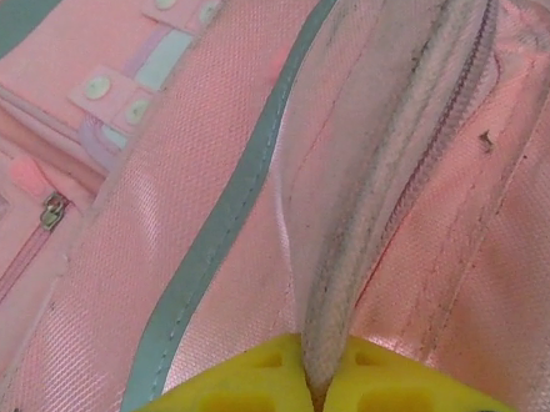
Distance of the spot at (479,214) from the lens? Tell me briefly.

The estimated depth of the spot at (479,214) from the camera is 4.2in.

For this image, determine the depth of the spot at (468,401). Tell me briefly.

The spot at (468,401) has a depth from the camera of 2.6in.

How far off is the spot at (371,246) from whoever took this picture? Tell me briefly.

The z-distance from the camera to the spot at (371,246) is 3.3in.

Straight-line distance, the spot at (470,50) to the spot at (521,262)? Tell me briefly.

A straight line from the spot at (470,50) to the spot at (521,262) would be 1.7in long.

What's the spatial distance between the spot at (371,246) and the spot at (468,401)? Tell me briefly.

The spot at (371,246) and the spot at (468,401) are 1.1in apart.

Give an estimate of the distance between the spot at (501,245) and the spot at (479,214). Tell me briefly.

From the spot at (501,245) to the spot at (479,214) it is 0.3in.

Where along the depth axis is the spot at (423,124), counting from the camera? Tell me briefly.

The spot at (423,124) has a depth from the camera of 3.4in.

